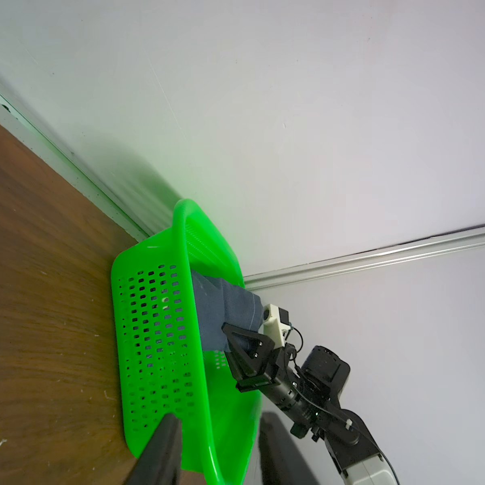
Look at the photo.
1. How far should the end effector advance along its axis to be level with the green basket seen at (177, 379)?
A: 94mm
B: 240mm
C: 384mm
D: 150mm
A
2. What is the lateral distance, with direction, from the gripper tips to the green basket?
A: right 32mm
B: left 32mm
B
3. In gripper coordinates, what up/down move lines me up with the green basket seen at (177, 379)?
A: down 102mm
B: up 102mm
A
